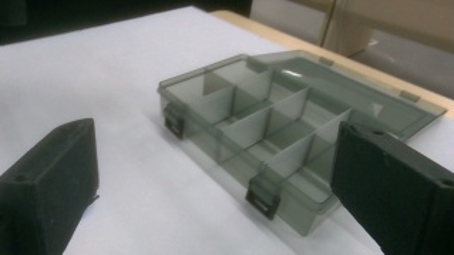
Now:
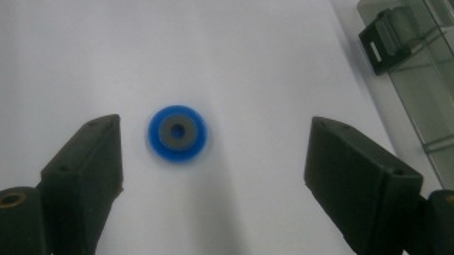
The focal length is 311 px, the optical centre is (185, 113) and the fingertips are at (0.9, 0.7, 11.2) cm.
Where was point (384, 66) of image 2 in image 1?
[179, 132]
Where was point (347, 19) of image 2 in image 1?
[158, 121]
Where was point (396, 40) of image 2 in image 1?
[174, 117]
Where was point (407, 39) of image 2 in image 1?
[177, 114]
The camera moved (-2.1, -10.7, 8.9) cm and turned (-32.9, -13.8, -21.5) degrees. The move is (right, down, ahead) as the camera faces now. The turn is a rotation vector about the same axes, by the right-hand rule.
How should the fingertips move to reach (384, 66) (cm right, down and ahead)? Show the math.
Same point in image 1: (179, 132)
Lens distortion: small
Without the rotation = (179, 132) rotated by (32.9, 13.8, 21.5) degrees = (291, -49)
Disparity in y = -49 - 66 = -115 px
Pixels from centre = -49 - 113 = -162 px
Depth = (focal length * move down - pixels from centre * move ahead) / disparity = (311 * (-10.7) - (-162) * 8.9) / (-115) = (-3327.7 - (-1441.8)) / (-115) = -1885.9 / (-115) = 16.4 cm
Right of the camera = (x - centre x) * depth / focal length = (384 - 185) * 16.4 / 311 = 10.5 cm
Down from the camera = (y - centre y) * depth / focal length = (66 - 113) * 16.4 / 311 = -2.5 cm
Offset = (right, down, depth) - fingertips = (10.5, -2.5, 16.4) - (0.9, 0.7, 11.2) = (9.6, -3.2, 5.2) cm
Is that point where the fingertips would close? no
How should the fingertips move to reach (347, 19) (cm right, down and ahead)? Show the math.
Same point in image 1: (158, 121)
Lens distortion: small
Without the rotation = (158, 121) rotated by (32.9, 13.8, 21.5) degrees = (273, -71)
Disparity in y = -71 - 19 = -90 px
Pixels from centre = -71 - 113 = -184 px
Depth = (focal length * move down - pixels from centre * move ahead) / disparity = (311 * (-10.7) - (-184) * 8.9) / (-90) = (-3327.7 - (-1637.6)) / (-90) = -1690.1 / (-90) = 18.8 cm
Right of the camera: about 9.9 cm
Down from the camera: about -5.8 cm
Offset = (right, down, depth) - fingertips = (9.9, -5.8, 18.8) - (0.9, 0.7, 11.2) = (9.0, -6.5, 7.6) cm
Is that point where the fingertips would close? no
